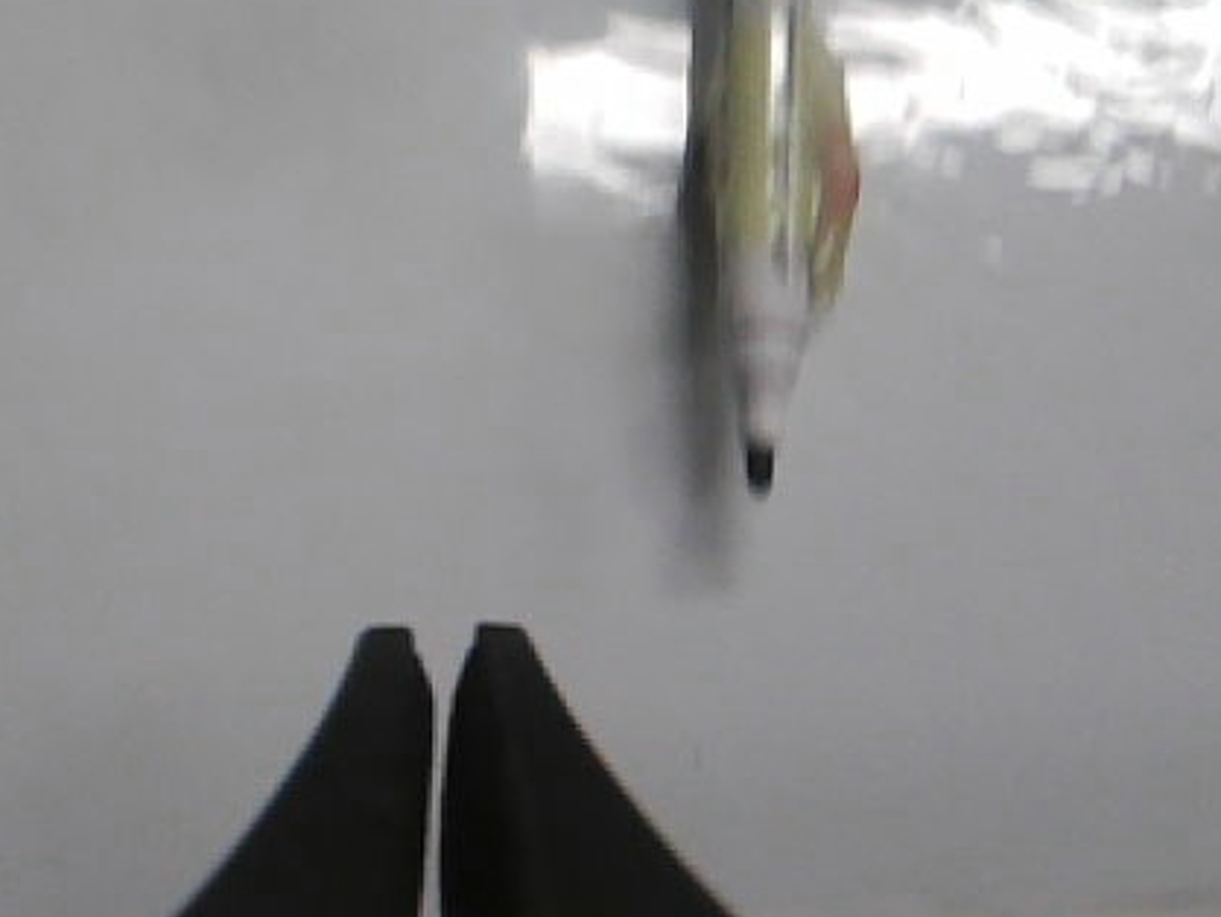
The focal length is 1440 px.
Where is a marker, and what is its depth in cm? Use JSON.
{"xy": [781, 159], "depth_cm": 25.1}
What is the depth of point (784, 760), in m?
0.245
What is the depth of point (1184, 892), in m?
0.238
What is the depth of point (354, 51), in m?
0.290
